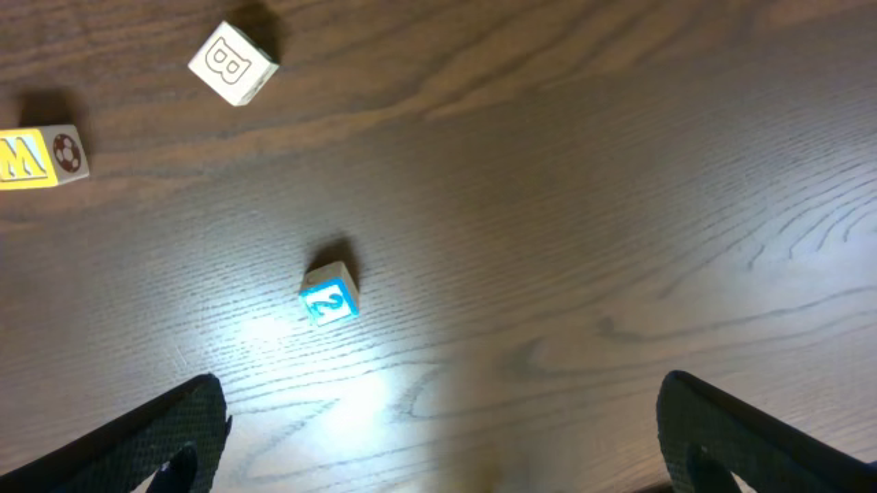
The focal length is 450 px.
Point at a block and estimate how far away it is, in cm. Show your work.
Pixel: (233, 66)
Opposite edges: (212, 88), (251, 43)
Size in pixels = sqrt((251 - 212)^2 + (88 - 43)^2) = 60 px
True size ≈ 3.1 cm
Distance = focal length * true size / size in pixels = 450 * 3.1 / 60 = 23.2 cm
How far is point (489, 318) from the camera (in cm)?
33.4
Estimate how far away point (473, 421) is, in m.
0.362
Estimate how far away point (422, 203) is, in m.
0.298
